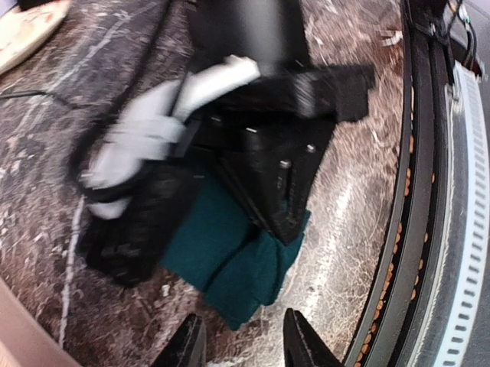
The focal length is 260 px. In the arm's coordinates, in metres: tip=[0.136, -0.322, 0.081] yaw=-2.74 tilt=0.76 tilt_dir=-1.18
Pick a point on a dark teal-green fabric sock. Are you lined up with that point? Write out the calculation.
Dark teal-green fabric sock: at (235, 263)
Spot straight below the gripper: (242, 304)
Offset right in the image ≈ -0.003 m
Offset up in the image ≈ 0.025 m
Image right, in the arm's axes = (cos(yaw), sin(yaw)) = (cos(-2.74), sin(-2.74)) = (-0.920, -0.391)
Image up, in the arm's axes = (-sin(yaw), cos(yaw)) = (0.391, -0.920)
Move = offset right · image right + offset up · image up = -0.003 · (-0.920, -0.391) + 0.025 · (0.391, -0.920) = (0.013, -0.022) m
Goal = tip + move = (0.136, -0.322) + (0.013, -0.022) = (0.149, -0.344) m
Distance to move = √(0.013² + (-0.022)²) = 0.026 m
Lined up (within 0.02 m)? 0.026 ≥ 0.02, so no
